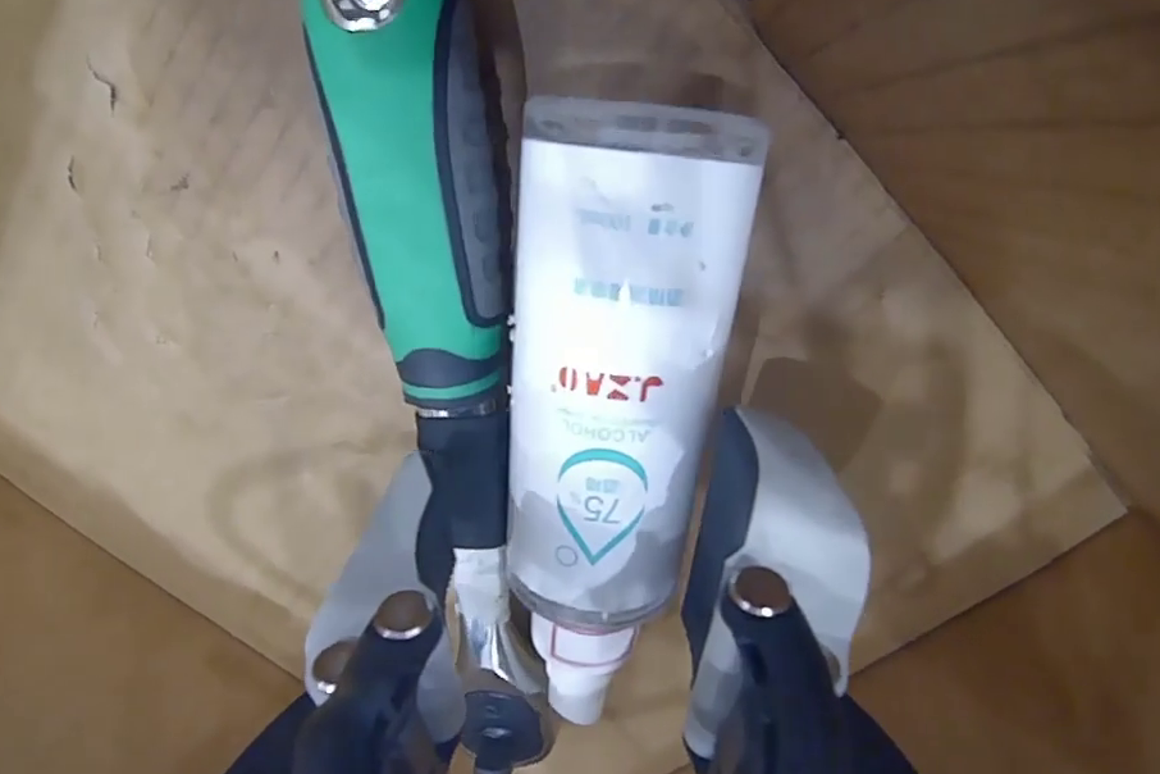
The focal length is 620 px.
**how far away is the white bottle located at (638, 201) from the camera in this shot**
approximately 9.6 cm

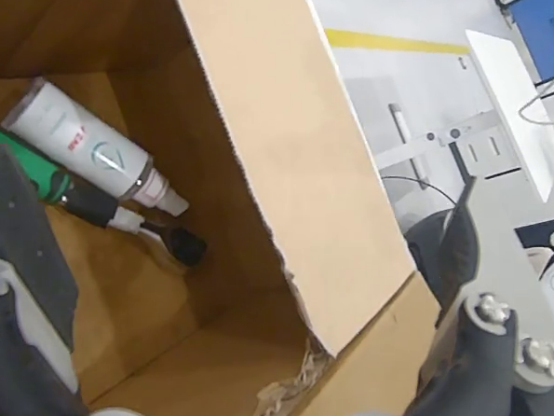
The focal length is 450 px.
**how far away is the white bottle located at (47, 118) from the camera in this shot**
approximately 27.5 cm

